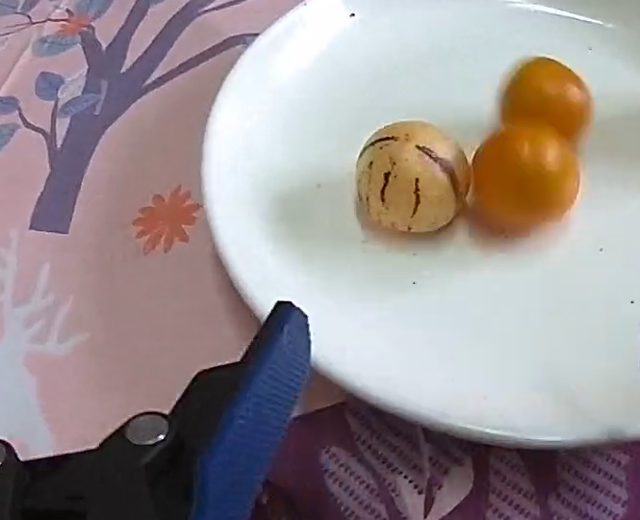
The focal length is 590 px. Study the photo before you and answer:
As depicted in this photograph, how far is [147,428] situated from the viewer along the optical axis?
0.283 ft

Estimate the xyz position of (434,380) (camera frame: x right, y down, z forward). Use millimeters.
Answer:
(32, 36, 171)

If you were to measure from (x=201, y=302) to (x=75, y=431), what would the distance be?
0.230ft

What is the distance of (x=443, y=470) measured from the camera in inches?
6.78

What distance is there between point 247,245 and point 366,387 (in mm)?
66

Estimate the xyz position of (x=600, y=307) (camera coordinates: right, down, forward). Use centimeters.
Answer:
(9.3, 1.8, 18.4)

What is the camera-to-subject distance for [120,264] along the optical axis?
0.778 ft

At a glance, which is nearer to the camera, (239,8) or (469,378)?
(469,378)

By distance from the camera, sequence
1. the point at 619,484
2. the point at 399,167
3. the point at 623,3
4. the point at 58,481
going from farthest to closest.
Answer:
the point at 623,3 > the point at 399,167 > the point at 619,484 > the point at 58,481

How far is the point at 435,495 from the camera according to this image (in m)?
0.168

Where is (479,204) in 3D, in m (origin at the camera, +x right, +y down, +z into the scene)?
(0.057, -0.019, 0.204)

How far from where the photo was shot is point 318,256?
0.695ft

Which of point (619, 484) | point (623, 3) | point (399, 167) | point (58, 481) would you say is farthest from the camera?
point (623, 3)

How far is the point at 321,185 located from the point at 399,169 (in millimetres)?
48

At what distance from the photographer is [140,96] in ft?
0.976

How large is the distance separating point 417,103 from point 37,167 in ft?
0.640

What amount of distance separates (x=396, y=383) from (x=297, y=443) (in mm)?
47

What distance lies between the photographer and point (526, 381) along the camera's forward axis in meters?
0.174

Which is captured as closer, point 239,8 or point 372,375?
point 372,375

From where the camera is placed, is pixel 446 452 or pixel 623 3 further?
pixel 623 3

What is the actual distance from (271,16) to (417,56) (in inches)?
3.94

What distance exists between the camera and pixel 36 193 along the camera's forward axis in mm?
269

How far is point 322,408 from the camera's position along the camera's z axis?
19.1 cm
